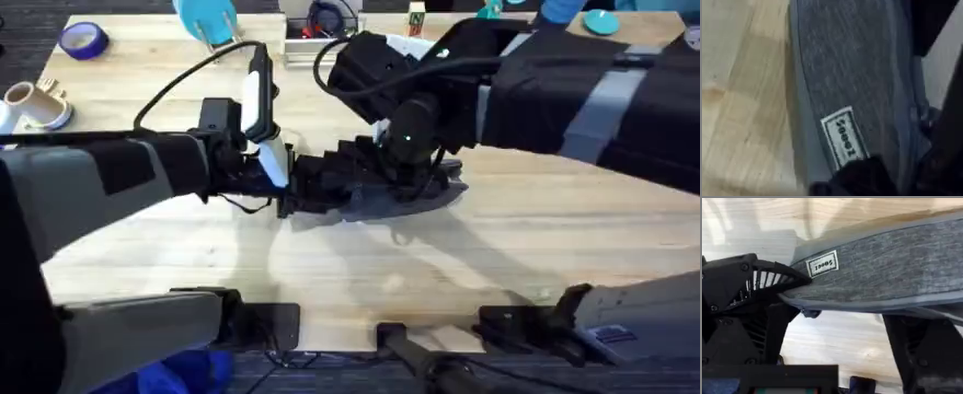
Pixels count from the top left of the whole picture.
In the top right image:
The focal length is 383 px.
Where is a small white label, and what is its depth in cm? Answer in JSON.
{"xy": [842, 139], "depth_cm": 21.8}
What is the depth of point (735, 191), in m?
0.24
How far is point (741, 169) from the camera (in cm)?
24.8
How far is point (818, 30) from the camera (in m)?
0.25
